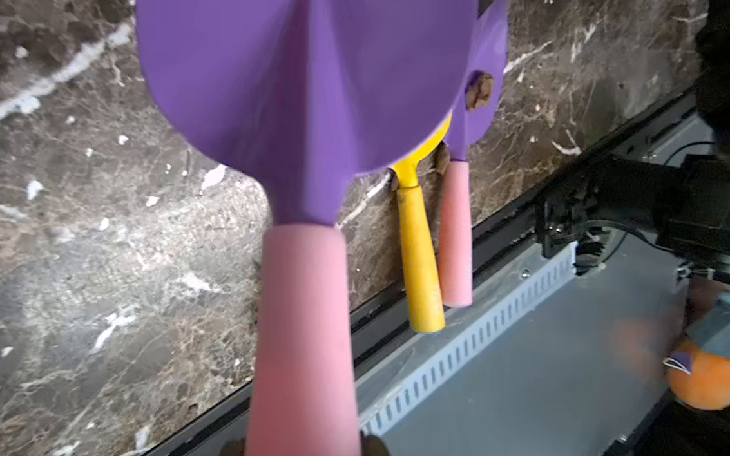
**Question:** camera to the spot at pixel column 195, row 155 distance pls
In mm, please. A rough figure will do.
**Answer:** 224

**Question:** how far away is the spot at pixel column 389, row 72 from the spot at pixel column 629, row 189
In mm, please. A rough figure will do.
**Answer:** 450

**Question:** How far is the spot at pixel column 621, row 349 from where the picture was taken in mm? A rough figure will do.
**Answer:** 706

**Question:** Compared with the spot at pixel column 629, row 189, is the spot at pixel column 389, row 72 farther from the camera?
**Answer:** No.

